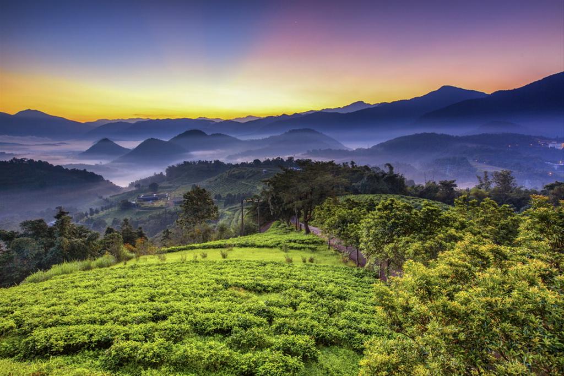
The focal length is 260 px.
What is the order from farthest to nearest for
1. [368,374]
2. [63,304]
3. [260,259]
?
[260,259], [63,304], [368,374]

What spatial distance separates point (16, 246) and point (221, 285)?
31.5 meters

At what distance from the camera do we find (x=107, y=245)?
39.2 meters

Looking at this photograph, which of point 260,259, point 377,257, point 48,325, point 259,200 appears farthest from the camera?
point 259,200

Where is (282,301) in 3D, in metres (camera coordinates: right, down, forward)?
(0.01, 5.36, 12.40)

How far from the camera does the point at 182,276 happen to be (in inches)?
638

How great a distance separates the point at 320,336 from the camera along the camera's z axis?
991 centimetres

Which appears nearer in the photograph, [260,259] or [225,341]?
[225,341]

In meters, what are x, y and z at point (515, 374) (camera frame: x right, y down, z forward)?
(3.52, 2.81, 3.97)

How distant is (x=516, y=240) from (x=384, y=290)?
695cm

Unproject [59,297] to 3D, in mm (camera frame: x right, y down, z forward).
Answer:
(-10808, 5304, 12836)

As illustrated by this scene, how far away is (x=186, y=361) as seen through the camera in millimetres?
8031

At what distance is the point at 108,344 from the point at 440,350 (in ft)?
32.9

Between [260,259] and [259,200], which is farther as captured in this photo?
[259,200]

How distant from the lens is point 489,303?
201 inches

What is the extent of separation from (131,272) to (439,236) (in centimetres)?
1898

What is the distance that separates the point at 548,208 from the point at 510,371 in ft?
25.8

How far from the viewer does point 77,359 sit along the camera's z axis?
26.9 ft

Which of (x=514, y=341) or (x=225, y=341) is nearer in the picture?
(x=514, y=341)

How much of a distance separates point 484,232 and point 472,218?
5692 millimetres

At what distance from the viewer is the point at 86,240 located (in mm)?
35625

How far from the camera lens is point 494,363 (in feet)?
14.7

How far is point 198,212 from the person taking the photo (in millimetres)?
46125
